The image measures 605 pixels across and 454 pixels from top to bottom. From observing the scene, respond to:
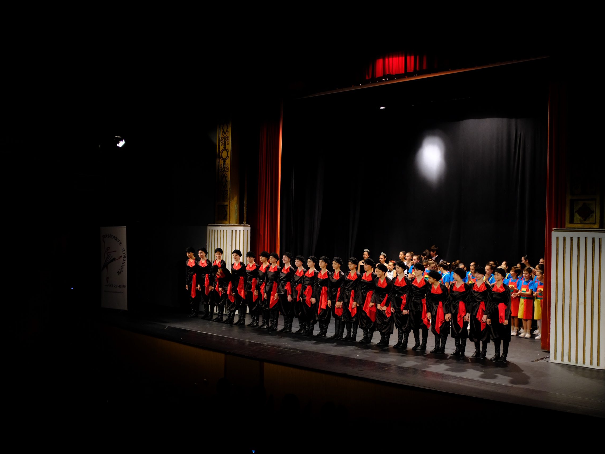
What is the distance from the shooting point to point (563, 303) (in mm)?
7105

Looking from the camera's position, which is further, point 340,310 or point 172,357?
point 340,310

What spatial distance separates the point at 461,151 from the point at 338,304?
486cm

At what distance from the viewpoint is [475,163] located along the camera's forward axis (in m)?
11.1

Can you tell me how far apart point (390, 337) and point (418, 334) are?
84 cm

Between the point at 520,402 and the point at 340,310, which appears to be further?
the point at 340,310

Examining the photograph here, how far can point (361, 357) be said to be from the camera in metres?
7.26

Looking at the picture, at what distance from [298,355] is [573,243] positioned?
149 inches

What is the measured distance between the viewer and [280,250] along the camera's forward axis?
11.9 metres

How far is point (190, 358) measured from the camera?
190 inches

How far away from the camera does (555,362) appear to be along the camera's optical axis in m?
7.09

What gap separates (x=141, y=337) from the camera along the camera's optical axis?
222 inches

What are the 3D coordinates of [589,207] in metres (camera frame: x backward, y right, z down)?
(-6.94, 3.60, -0.24)

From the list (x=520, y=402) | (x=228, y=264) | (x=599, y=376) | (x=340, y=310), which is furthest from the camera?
(x=228, y=264)

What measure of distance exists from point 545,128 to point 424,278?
4.45 metres

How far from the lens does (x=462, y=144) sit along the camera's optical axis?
11225 millimetres

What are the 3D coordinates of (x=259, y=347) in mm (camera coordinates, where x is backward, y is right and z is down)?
(-7696, -598, 1660)

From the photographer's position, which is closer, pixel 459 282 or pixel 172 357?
pixel 172 357

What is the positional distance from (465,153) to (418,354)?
206 inches

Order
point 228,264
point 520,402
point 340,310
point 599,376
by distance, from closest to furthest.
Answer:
point 520,402
point 599,376
point 340,310
point 228,264

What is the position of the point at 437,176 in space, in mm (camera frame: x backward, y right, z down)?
(-11615, 2811, -1044)

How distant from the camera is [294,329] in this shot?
932 cm

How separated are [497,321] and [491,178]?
4.67 meters
